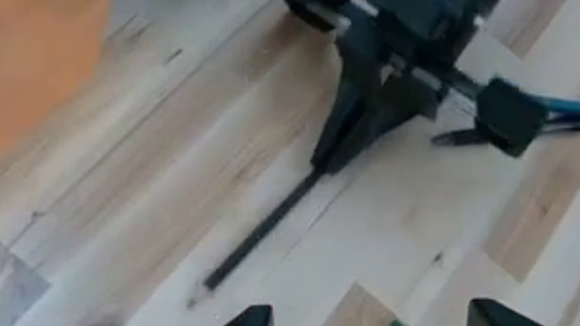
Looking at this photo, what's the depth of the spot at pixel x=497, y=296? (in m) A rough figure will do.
0.39 m
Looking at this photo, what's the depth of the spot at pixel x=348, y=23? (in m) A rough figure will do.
0.40 m
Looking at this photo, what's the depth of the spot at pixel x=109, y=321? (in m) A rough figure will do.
0.34 m
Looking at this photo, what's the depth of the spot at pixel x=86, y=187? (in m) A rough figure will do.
0.37 m
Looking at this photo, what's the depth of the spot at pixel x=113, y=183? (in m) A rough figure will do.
0.37 m
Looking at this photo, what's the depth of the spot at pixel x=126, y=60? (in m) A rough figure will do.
0.40 m
